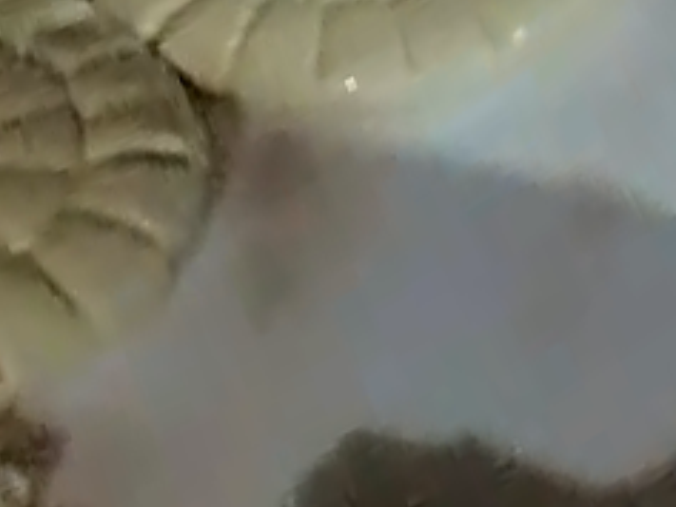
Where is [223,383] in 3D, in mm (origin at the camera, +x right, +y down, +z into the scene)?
(-46, 53, 732)

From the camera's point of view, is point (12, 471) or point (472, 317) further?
point (472, 317)

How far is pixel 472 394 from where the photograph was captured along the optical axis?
795 millimetres

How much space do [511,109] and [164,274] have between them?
0.177 metres

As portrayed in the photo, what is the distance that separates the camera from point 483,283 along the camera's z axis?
2.592 feet

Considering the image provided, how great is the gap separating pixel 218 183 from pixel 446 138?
0.337ft

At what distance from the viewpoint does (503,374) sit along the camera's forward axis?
0.799 metres

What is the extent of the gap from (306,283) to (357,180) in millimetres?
50

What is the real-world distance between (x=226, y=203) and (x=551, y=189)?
0.152 meters

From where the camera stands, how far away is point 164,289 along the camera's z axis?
2.349 ft

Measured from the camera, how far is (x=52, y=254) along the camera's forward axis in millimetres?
695

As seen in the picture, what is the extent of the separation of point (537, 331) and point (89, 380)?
0.693ft

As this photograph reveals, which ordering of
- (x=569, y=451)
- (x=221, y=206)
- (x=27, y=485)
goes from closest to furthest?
(x=27, y=485)
(x=221, y=206)
(x=569, y=451)

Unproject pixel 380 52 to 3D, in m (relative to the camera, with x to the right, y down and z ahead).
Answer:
(0.018, -0.087, 0.771)

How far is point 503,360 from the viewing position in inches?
31.44

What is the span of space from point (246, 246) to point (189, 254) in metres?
0.027

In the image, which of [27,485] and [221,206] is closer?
[27,485]

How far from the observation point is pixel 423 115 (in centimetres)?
77.5

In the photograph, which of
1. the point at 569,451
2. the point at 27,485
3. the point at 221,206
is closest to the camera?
the point at 27,485

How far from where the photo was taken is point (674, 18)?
831 millimetres

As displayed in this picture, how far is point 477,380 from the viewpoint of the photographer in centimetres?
79.4

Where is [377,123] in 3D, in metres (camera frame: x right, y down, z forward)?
(0.017, -0.056, 0.770)

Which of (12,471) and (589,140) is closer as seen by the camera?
(12,471)
